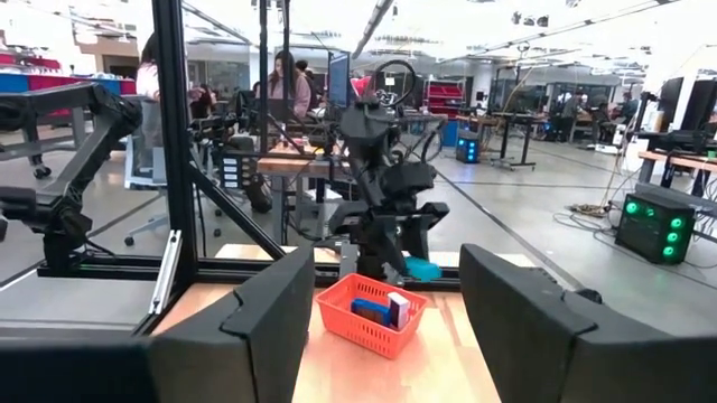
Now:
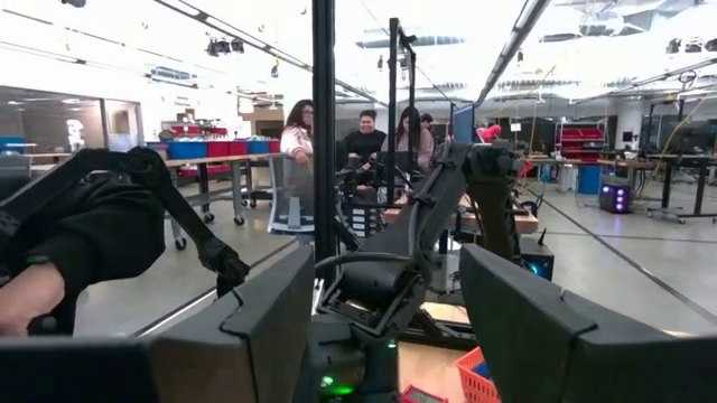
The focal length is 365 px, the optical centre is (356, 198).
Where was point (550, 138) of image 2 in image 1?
[419, 93]
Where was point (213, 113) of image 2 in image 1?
[36, 39]
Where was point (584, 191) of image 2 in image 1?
[444, 144]
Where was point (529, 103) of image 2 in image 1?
[401, 59]
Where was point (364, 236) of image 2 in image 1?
[237, 187]
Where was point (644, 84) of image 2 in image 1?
[494, 50]
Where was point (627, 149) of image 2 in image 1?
[479, 107]
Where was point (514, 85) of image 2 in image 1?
[389, 40]
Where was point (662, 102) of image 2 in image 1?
[505, 67]
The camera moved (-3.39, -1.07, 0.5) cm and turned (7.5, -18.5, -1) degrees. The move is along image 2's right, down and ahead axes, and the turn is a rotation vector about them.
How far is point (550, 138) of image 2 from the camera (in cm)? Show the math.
In image 1: (419, 93)
Lens distortion: small
Without the rotation = (419, 93) rotated by (-7.5, 18.5, 1) degrees = (550, 137)
Parallax in y = 137 - 138 = -1 px, too small to triangulate
Depth ≈ 529.8 cm
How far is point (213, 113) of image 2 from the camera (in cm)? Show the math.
In image 1: (36, 39)
Lens distortion: small
Without the rotation = (36, 39) rotated by (-7.5, 18.5, 1) degrees = (213, 113)
Parallax in x = 213 - 213 = 0 px, too small to triangulate
Depth ≈ 519.4 cm
